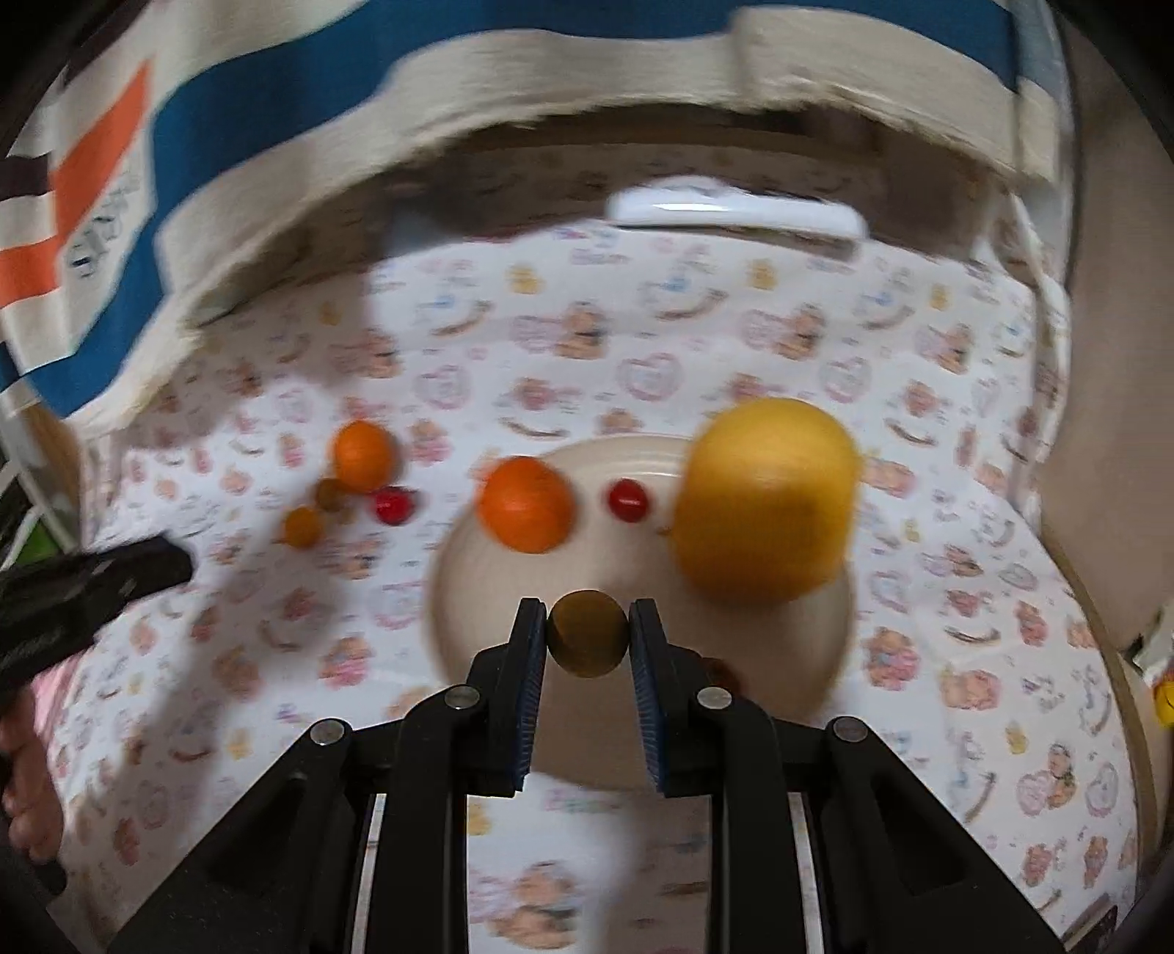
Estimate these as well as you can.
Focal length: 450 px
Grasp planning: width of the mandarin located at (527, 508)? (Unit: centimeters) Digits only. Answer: 4.8
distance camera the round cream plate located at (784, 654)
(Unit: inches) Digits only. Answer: 6.8
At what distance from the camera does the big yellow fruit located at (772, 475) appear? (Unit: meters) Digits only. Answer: 0.146
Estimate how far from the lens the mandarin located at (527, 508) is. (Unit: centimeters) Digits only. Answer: 20.9
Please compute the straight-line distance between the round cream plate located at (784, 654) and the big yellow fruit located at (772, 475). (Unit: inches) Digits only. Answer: 3.2
